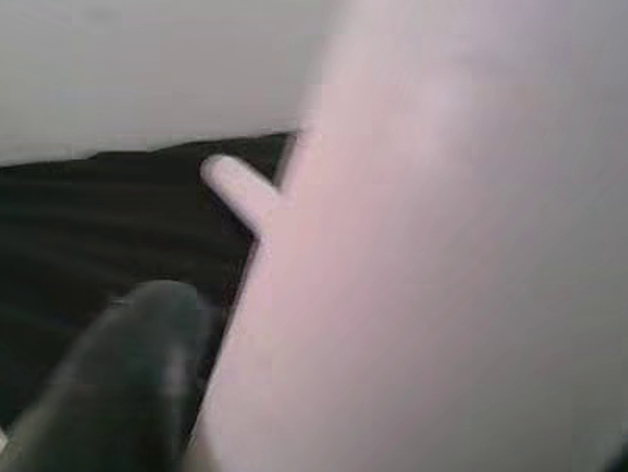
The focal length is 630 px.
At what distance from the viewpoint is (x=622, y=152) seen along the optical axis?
4.7 centimetres

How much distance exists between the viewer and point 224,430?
0.057 metres

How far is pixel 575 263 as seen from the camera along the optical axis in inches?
2.00

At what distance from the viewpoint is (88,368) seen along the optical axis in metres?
0.061

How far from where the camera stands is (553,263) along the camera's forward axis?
2.00 inches

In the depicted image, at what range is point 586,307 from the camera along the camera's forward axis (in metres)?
0.053

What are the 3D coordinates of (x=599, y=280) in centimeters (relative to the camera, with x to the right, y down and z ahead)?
(2.3, 0.4, 5.2)

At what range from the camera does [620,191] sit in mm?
48

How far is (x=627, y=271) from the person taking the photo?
52 mm

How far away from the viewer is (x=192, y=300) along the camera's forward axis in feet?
0.251
